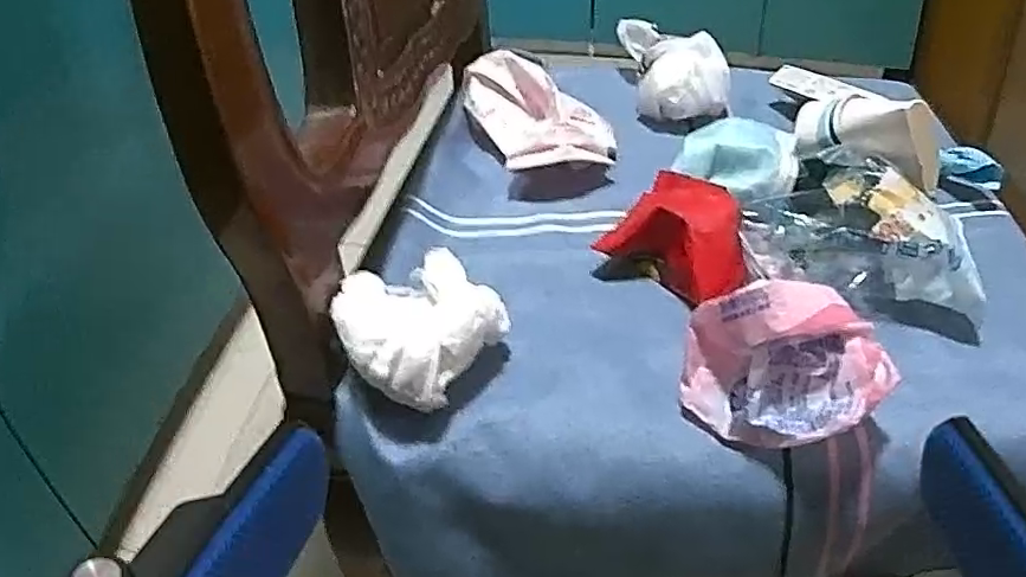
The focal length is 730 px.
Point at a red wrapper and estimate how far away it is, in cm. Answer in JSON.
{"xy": [679, 231], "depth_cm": 36.6}
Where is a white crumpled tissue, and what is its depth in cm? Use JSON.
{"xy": [419, 338], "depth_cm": 28.0}
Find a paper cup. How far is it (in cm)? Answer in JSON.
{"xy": [869, 130], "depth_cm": 41.7}
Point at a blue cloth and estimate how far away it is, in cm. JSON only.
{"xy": [555, 480], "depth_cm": 28.6}
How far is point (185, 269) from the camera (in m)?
0.767
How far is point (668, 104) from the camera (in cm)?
52.6
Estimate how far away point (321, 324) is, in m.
0.281
